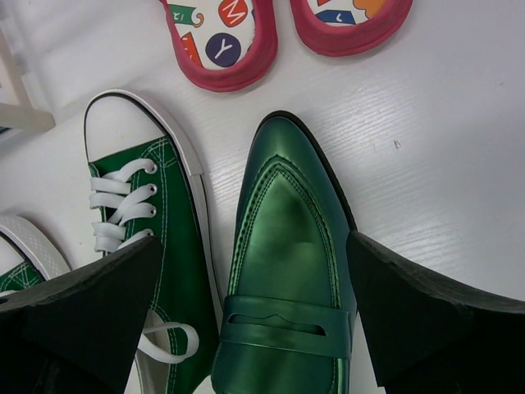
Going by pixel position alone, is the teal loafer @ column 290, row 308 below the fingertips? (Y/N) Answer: Y
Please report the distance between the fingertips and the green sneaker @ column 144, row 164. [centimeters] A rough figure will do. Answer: approx. 14 centimeters
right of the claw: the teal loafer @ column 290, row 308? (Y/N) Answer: Y
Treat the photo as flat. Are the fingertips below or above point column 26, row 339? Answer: above
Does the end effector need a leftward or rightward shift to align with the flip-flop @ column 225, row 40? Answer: left
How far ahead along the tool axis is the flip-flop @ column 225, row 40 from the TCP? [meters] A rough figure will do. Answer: approx. 0.16 meters
